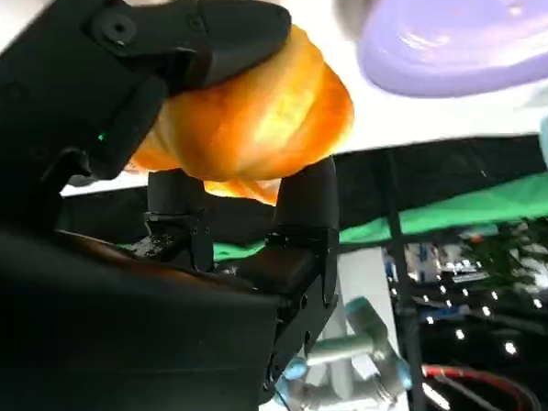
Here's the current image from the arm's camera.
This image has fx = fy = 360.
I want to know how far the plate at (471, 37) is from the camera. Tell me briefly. Estimated at 0.7 feet.
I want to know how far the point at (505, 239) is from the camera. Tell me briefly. Estimated at 12.6 feet.
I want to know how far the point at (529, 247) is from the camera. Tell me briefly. Estimated at 12.3 feet.
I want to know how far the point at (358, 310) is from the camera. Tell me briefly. Estimated at 4.1 feet.
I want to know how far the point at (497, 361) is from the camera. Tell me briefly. Estimated at 14.3 feet.
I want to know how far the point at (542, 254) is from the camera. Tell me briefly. Estimated at 12.2 feet.
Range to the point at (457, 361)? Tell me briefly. The depth is 15.4 feet.
